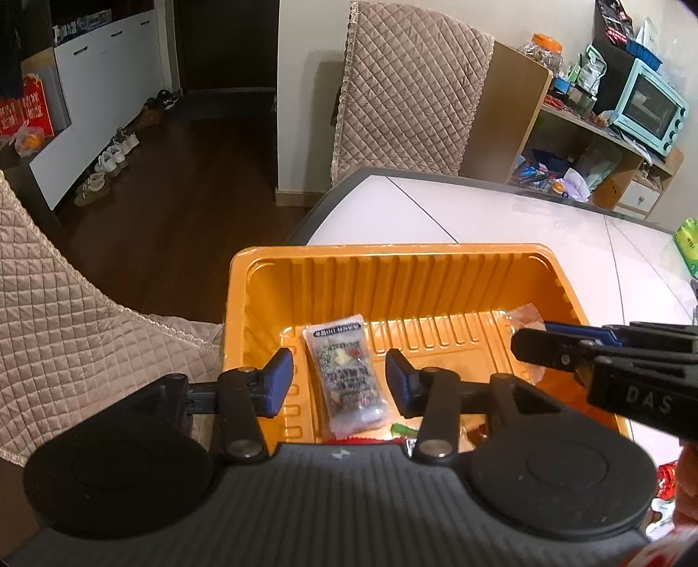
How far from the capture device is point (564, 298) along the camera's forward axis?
229 millimetres

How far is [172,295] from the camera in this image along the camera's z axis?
3.731 ft

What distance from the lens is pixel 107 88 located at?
4.675 ft

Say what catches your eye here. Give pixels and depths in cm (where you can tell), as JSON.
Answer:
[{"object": "green packet", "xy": [686, 244]}, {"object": "oven", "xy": [650, 109]}, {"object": "dark packet", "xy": [345, 374], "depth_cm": 21.7}, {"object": "orange tray", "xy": [392, 261], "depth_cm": 23.6}]

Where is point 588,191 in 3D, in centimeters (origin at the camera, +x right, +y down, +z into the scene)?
(94.7, -32.2, 94.5)

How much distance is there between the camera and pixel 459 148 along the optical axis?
0.979 meters

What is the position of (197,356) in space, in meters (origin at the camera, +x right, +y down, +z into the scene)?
(-0.270, 0.154, 0.561)

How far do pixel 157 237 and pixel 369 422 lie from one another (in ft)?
4.658

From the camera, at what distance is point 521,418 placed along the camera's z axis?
0.065 meters

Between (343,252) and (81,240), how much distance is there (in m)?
1.675

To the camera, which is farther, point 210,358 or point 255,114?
point 255,114

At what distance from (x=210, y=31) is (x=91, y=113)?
4.071ft

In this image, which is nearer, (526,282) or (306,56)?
(526,282)

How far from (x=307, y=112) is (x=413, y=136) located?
44.9 centimetres

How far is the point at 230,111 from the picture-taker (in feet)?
6.978

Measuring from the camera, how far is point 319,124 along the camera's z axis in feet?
3.904

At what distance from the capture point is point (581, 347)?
0.117 m

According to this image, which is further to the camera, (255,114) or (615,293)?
(255,114)
